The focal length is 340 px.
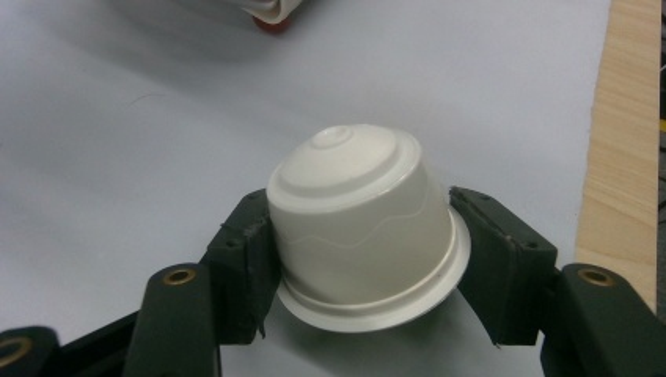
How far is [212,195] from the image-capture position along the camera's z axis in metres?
0.117

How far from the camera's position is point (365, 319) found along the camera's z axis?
0.073 metres

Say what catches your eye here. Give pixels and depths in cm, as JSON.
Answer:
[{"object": "white capsule", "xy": [366, 228], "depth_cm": 7.1}]

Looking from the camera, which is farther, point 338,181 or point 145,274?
point 145,274

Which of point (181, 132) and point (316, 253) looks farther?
point (181, 132)

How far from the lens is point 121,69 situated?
0.460ft

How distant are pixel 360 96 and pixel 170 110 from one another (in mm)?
75

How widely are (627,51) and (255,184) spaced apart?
0.216 m

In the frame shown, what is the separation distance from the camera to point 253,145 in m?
0.127

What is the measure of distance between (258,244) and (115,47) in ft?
0.417

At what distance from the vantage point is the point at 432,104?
14.1 centimetres

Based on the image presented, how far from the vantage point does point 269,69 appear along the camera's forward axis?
5.69 inches

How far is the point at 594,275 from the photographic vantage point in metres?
0.066

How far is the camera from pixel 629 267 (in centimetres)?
13.1

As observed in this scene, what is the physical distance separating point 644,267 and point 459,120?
0.091 meters

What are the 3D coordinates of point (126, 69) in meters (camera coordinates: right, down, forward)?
(-0.085, -0.049, 0.140)

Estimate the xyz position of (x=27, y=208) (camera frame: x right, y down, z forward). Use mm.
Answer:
(-101, 7, 112)

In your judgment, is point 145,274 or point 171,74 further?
point 171,74
